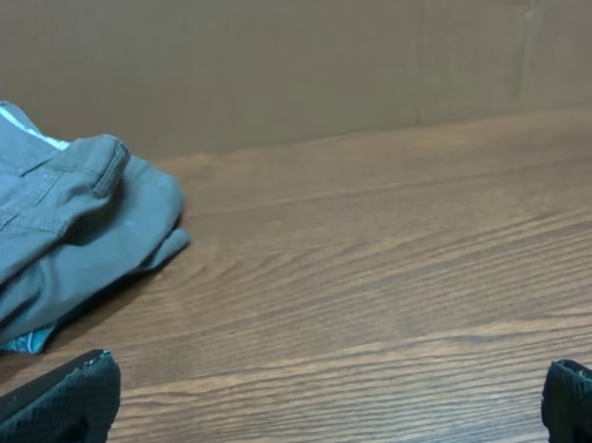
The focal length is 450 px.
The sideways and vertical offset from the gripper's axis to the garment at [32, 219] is 21.2 centimeters left and 6.5 centimeters down.
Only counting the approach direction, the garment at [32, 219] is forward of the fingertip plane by 20.7 centimeters.
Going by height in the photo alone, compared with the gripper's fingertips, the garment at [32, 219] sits higher.
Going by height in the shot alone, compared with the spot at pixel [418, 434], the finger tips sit higher.
